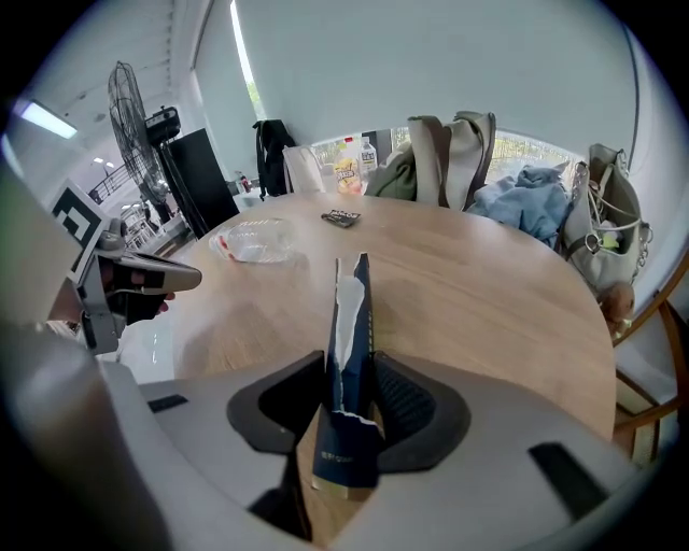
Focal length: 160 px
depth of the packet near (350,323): 10 centimeters.
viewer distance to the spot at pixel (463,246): 19 centimeters.
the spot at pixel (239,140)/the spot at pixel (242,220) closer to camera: The spot at pixel (242,220).
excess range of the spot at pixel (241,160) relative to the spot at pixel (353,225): 104 centimeters.
